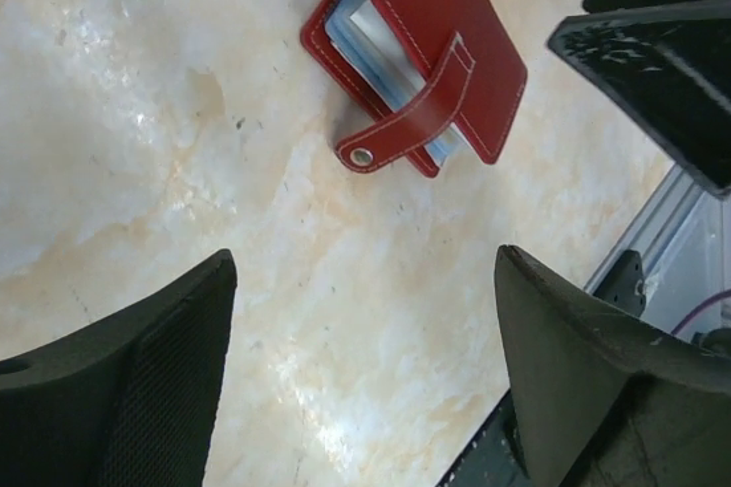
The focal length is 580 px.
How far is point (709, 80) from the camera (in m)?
0.183
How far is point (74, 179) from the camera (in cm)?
18.0
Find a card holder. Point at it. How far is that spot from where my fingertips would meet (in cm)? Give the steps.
Where the fingertips would meet: at (369, 260), depth ≈ 14.9 cm
Card holder: at (431, 3), depth ≈ 22.8 cm
Ahead = object depth − fingertip depth = 22.8 − 14.9 = 7.9 cm
Right of the fingertips ≈ 2.5 cm
Down from the fingertips ≈ -9.2 cm
Distance = √(ahead² + right² + down²) = √(7.9² + 2.5² + (-9.2)²) = 12.4 cm
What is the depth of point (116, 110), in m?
0.185
